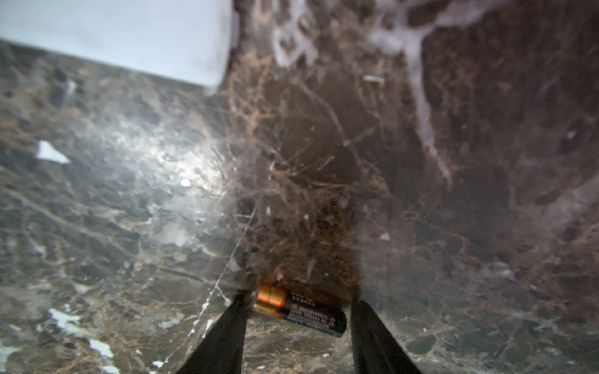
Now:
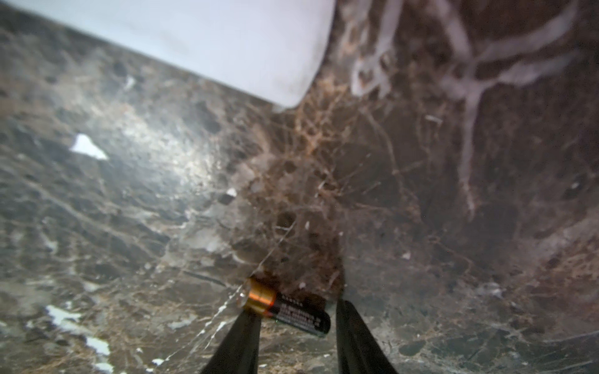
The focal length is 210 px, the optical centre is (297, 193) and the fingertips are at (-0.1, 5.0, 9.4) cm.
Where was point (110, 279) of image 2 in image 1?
[97, 279]
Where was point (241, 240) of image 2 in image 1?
[206, 232]
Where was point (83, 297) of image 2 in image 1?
[78, 299]
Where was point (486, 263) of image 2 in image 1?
[483, 239]
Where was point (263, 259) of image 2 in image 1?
[233, 250]
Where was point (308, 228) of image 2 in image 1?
[270, 213]
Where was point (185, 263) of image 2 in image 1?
[160, 260]
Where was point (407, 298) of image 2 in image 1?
[399, 286]
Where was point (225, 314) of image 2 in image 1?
[210, 312]
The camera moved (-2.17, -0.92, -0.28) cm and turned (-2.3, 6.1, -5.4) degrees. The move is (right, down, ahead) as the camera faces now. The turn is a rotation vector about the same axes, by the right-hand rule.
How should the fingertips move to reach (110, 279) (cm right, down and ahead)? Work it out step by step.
Same point in image 1: (97, 279)
Lens distortion: small
Corrected for the turn = (97, 279) rotated by (2.3, -6.1, 5.4) degrees = (45, 257)
Shift in x = 45 - 110 = -65 px
Pixels from centre = 45 - 297 = -252 px
Depth = (focal length * move right - pixels from centre * move ahead) / shift = (210 * (-2.17) - (-252) * (-0.28)) / (-65) = (-455.7 - 70.56) / (-65) = -526.26 / (-65) = 8.1 cm
Right of the camera ~ -7.2 cm
Down from the camera ~ 3.1 cm
From the fingertips = (right, down, depth) - fingertips = (-7.2, 3.1, 8.1) - (-0.1, 5.0, 9.4) = (-7.1, -1.9, -1.3) cm
If I closed now, would that point be between the fingertips? no
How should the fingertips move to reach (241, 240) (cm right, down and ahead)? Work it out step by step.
Same point in image 1: (206, 232)
Lens distortion: small
Corrected for the turn = (206, 232) rotated by (2.3, -6.1, 5.4) degrees = (176, 215)
Shift in x = 176 - 241 = -65 px
Pixels from centre = 176 - 297 = -121 px
Depth = (focal length * move right - pixels from centre * move ahead) / shift = (210 * (-2.17) - (-121) * (-0.28)) / (-65) = (-455.7 - 33.88) / (-65) = -489.58 / (-65) = 7.5 cm
Right of the camera = (x - centre x) * depth / focal length = (241 - 297) * 7.5 / 210 = -2.0 cm
Down from the camera = (y - centre y) * depth / focal length = (240 - 193) * 7.5 / 210 = 1.7 cm
From the fingertips = (right, down, depth) - fingertips = (-2.0, 1.7, 7.5) - (-0.1, 5.0, 9.4) = (-1.9, -3.3, -1.9) cm
If I closed now, would that point be between the fingertips? no
